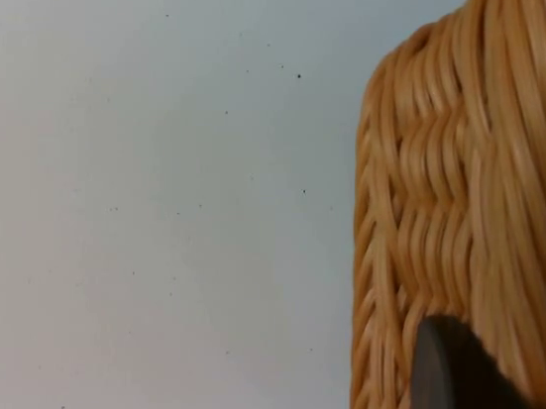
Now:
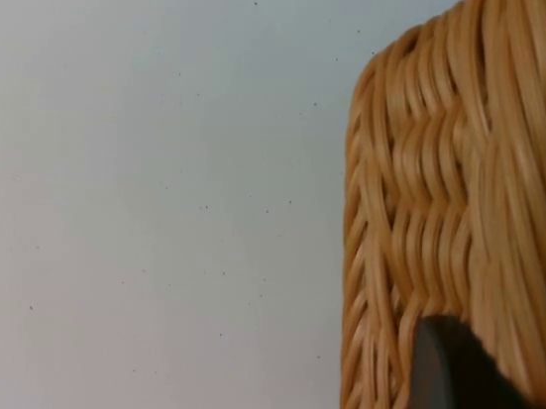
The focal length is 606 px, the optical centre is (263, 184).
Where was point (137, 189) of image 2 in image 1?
[47, 192]
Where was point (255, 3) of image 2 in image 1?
[170, 16]
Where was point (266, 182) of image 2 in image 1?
[178, 187]
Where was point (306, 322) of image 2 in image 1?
[215, 321]
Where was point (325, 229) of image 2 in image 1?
[235, 232]
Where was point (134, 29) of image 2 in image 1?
[48, 37]
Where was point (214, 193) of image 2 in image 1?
[126, 197]
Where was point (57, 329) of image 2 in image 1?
out of view
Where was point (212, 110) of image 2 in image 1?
[126, 117]
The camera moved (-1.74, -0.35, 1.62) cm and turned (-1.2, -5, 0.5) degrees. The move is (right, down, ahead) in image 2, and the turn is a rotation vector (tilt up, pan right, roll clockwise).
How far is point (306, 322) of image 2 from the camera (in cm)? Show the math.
In image 1: (215, 321)
Lens distortion: small
Corrected for the turn = (215, 321) rotated by (1.2, 5, -0.5) degrees = (269, 308)
Shift in x = 269 - 306 = -37 px
Pixels from centre = 269 - 263 = 6 px
Depth = (focal length * move right - pixels from centre * move ahead) / shift = (606 * (-1.74) - 6 * 1.62) / (-37) = (-1054.44 - 9.72) / (-37) = -1064.16 / (-37) = 28.8 cm
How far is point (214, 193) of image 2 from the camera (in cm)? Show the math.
In image 1: (126, 197)
Lens distortion: small
Corrected for the turn = (126, 197) rotated by (1.2, 5, -0.5) degrees = (181, 185)
Shift in x = 181 - 214 = -33 px
Pixels from centre = 181 - 263 = -82 px
Depth = (focal length * move right - pixels from centre * move ahead) / shift = (606 * (-1.74) - (-82) * 1.62) / (-33) = (-1054.44 - (-132.84)) / (-33) = -921.6 / (-33) = 27.9 cm
